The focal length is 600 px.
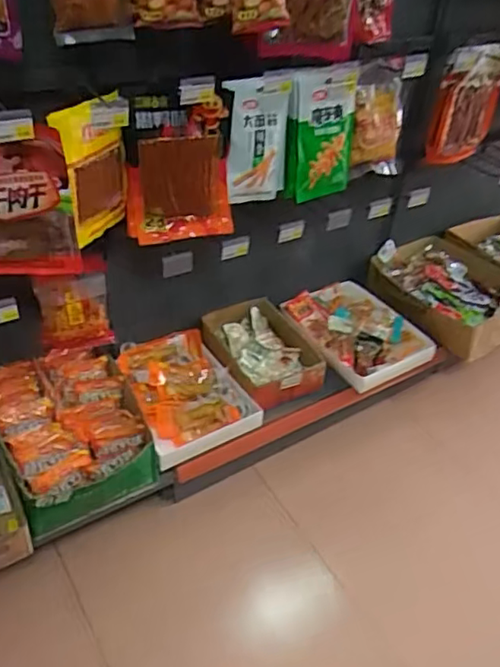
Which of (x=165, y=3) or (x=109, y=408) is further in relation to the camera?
(x=109, y=408)

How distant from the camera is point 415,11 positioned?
4.478ft

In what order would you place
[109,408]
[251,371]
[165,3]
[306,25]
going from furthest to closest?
[251,371] > [109,408] > [306,25] > [165,3]

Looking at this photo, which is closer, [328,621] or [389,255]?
[328,621]

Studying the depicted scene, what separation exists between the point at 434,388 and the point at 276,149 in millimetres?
941

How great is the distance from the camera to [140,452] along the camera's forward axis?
3.850ft

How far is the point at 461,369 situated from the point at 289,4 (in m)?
1.189

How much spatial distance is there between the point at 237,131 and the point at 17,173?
391mm

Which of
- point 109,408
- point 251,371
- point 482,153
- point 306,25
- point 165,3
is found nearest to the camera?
point 165,3

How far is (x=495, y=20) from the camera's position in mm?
1569

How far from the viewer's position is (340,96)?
1166 mm

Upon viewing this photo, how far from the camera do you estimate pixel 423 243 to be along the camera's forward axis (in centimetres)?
188.3

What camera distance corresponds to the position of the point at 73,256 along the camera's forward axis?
3.344 feet

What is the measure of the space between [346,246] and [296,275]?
0.496 ft

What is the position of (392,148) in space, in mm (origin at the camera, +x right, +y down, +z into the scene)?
(337, -436, 1400)

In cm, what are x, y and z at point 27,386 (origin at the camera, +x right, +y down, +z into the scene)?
(-48.2, 11.5, 131.0)

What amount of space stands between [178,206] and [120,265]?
0.189 metres

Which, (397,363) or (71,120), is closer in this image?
(71,120)

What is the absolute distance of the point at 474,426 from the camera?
68.18 inches

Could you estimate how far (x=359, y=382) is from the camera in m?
1.512

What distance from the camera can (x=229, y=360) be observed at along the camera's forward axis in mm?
1469

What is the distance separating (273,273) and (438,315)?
0.494 meters

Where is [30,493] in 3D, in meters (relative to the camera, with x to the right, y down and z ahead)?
(-0.401, 0.292, 1.107)
